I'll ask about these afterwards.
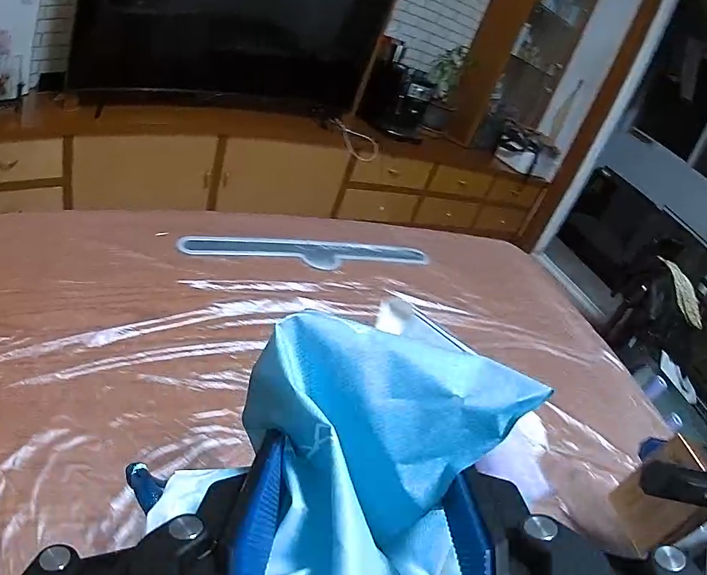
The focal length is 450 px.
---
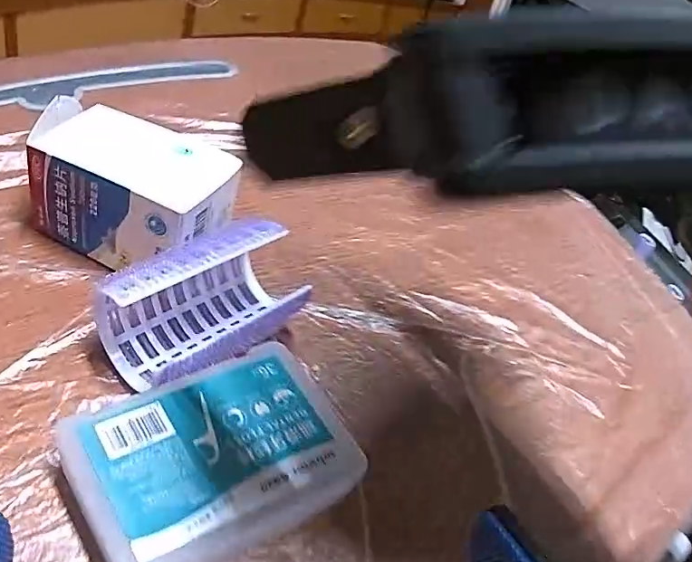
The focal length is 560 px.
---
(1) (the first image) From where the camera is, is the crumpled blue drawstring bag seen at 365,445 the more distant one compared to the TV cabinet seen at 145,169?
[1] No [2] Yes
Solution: [1] No
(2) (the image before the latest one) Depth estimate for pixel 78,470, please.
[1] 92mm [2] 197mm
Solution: [2] 197mm
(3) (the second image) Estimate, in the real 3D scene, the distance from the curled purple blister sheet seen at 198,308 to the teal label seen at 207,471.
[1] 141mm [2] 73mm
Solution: [2] 73mm
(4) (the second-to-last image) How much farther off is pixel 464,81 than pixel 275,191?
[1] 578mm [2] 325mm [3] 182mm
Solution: [1] 578mm
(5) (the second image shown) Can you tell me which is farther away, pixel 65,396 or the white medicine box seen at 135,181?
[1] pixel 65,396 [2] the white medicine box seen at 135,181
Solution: [2] the white medicine box seen at 135,181
